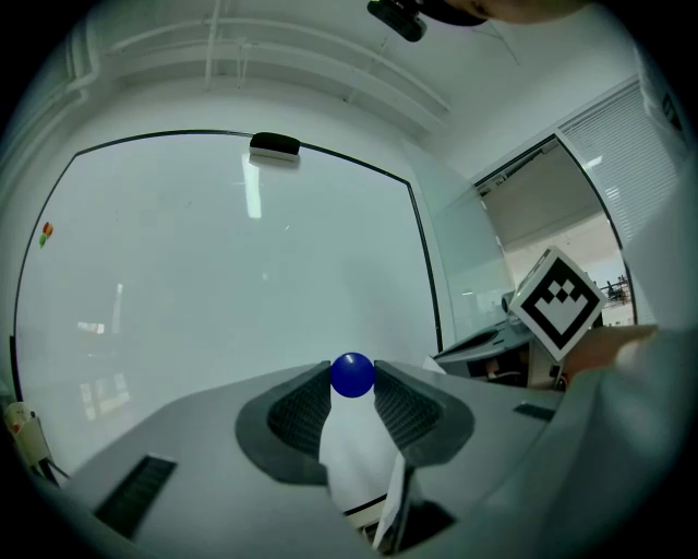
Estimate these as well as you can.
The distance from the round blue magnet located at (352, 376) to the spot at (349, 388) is 1.0 centimetres.
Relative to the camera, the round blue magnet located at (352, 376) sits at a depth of 10.5 centimetres.
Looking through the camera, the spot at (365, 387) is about 10.5 centimetres away.
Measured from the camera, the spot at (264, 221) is 26.1 centimetres away.
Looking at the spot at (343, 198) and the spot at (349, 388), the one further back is the spot at (343, 198).
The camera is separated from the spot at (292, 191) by 30.2 centimetres.
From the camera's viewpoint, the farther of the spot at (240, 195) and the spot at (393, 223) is the spot at (393, 223).
